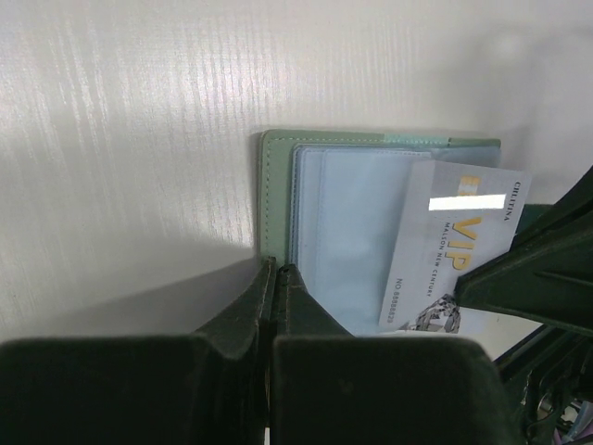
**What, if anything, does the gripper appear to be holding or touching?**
Its right finger appears to be touching or pressing on the pale card marked VIP.

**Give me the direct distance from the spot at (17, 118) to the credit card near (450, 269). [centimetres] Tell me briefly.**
Around 17.4cm, point to point.

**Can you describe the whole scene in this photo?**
A black gripper reaches in from the bottom and right edges over a pale, faintly streaked surface. In front of it lies a flat green and light blue item with stitched edges, which looks like a wallet or card holder, and a pale card with gold and black printing overlaps it. Some dark and mixed-colour clutter is partly visible in the bottom right corner.

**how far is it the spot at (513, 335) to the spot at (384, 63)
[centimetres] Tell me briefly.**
Roughly 25.1cm.

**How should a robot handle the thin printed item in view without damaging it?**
Grip it lightly by its edges and keep it flat so that it doesn't bend or get scratched.

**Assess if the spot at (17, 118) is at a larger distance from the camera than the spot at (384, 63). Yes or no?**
no

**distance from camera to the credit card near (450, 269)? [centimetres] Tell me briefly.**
Somewhere near 17.2cm.

